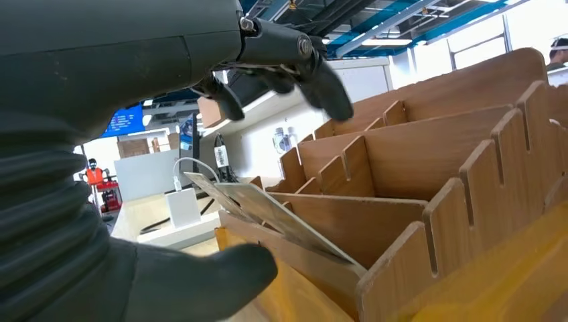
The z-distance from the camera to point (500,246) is 11.1 cm.
